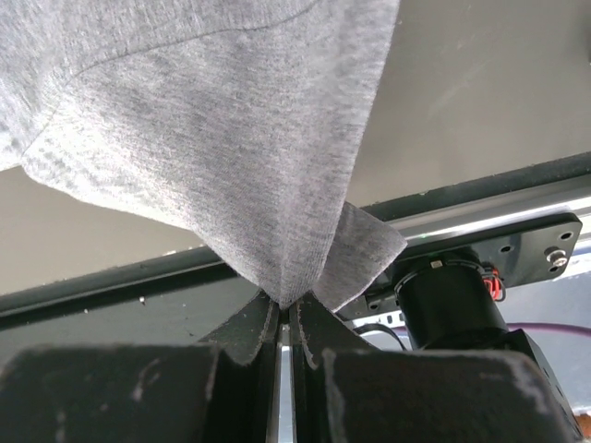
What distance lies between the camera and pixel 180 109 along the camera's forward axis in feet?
0.541

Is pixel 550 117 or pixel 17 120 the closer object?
pixel 17 120

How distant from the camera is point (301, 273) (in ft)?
0.431

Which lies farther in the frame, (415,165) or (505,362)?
(415,165)

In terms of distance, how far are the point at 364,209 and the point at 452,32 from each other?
111 mm

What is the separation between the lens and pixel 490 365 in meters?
0.033

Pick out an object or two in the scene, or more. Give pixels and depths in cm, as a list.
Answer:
- cloth [232, 138]: 16.9 cm

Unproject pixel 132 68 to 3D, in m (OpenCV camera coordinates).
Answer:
(-0.071, -0.068, 0.156)

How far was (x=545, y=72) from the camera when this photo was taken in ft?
0.570

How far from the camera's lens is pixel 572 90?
182mm

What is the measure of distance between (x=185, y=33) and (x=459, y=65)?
0.410 ft

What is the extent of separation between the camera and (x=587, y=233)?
10.41 inches

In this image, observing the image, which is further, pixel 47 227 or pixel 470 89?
pixel 47 227

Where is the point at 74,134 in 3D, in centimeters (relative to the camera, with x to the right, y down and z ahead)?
(-10.5, -4.3, 16.9)

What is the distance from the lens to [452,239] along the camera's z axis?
257 mm

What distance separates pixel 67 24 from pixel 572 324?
19.03 inches

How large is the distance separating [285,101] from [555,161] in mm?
173

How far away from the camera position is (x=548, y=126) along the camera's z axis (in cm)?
19.7
